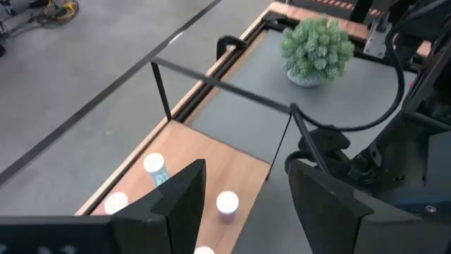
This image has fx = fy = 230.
Operator: After turning the printed photo 180 degrees, which side of the plant at (317, 45) is the round white cap at (153, 161) on, right or left?
Robot: right
Operator: If this photo were flipped left to right, which half would the plant at (317, 45) appear in, left or right?
Robot: left
Operator: Suppose a radar at the camera lens pinged once. Would the echo off the plant at (317, 45) arrive before the echo off the round white cap at (153, 161)?
Robot: no
Operator: Suppose the image is cut down the middle and the two halves trade places. Would the round white cap at (153, 161) then sit in the right-hand half?
Robot: yes
